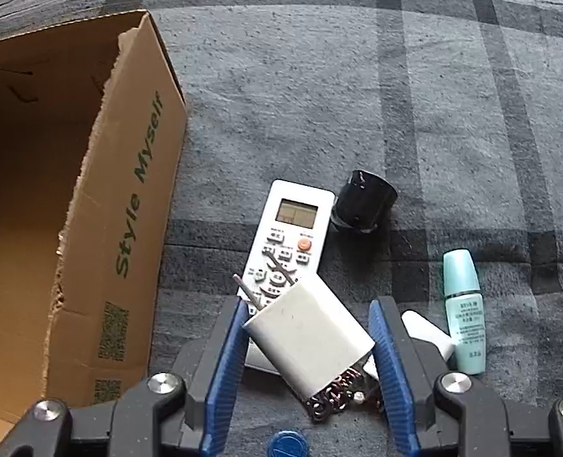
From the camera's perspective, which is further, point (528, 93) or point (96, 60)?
point (528, 93)

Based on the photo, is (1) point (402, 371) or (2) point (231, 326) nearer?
(1) point (402, 371)

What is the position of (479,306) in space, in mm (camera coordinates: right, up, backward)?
(131, -54, -241)

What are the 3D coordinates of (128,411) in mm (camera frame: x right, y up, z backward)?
(-32, -38, -73)

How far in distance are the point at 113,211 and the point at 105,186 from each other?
0.016m

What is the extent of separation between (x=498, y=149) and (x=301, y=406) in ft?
0.850

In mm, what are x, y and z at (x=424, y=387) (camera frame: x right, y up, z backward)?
(30, -34, -77)

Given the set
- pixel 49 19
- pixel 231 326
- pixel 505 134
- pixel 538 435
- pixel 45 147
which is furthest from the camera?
pixel 49 19

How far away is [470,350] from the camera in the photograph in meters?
0.234

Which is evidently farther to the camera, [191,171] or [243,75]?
[243,75]

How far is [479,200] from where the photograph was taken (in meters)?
0.284

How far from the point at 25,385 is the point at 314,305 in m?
0.277

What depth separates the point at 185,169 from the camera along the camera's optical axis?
31.0 cm

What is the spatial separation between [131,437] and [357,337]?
0.068 m

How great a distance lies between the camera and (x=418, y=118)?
1.031ft

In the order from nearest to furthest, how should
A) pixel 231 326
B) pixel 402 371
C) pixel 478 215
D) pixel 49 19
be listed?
1. pixel 402 371
2. pixel 231 326
3. pixel 478 215
4. pixel 49 19

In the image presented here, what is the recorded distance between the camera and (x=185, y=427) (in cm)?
7.5

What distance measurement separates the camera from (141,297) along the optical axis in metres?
0.248

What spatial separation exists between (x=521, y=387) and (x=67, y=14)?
0.606 m

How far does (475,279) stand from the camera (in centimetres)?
25.0

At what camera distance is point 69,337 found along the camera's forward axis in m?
0.166

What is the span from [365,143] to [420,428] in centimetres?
26.6

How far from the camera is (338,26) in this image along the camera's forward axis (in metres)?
0.357
